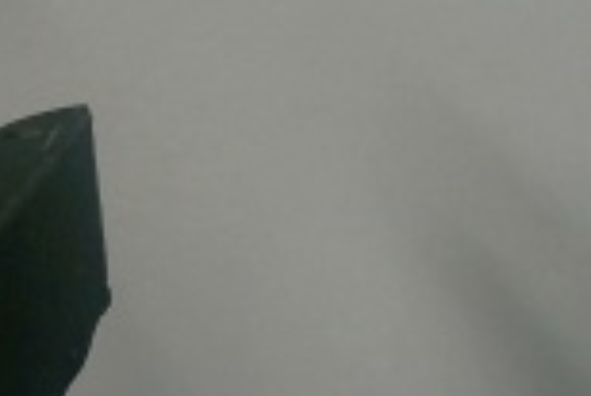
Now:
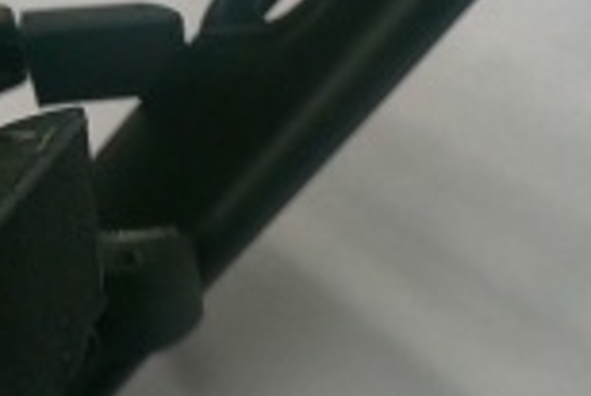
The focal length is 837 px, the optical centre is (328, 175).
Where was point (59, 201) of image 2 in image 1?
on the gripper
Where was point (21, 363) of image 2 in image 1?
on the gripper
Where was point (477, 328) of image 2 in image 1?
out of view
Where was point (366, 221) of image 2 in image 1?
out of view
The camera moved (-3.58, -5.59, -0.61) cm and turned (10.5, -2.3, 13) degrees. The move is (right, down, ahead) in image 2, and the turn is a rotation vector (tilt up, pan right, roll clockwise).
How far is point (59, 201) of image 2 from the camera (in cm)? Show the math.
Same point in image 1: it moves with the camera, so can't triangulate
Estimated depth ≈ 9.2 cm
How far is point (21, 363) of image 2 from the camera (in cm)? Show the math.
Same point in image 1: it moves with the camera, so can't triangulate
Estimated depth ≈ 8.3 cm
